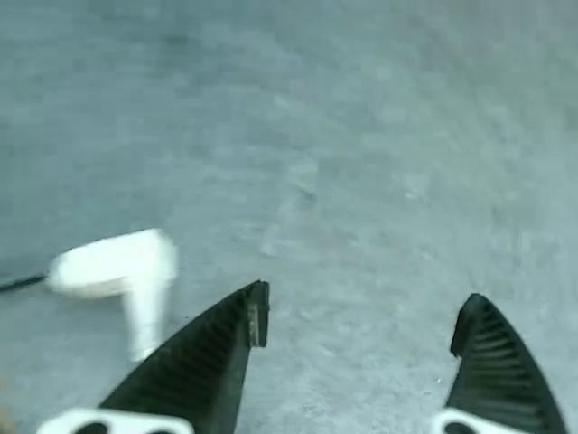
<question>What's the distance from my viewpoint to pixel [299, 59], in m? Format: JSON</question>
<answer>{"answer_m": 0.194}</answer>
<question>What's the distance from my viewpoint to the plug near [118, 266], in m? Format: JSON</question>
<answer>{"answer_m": 0.207}</answer>
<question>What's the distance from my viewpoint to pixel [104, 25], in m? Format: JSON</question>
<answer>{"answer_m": 0.190}</answer>
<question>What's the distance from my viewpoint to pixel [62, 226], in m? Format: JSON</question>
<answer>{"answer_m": 0.220}</answer>
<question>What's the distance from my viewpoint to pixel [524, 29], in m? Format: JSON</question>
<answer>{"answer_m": 0.190}</answer>
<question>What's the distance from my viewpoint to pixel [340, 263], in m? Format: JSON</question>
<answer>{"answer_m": 0.224}</answer>
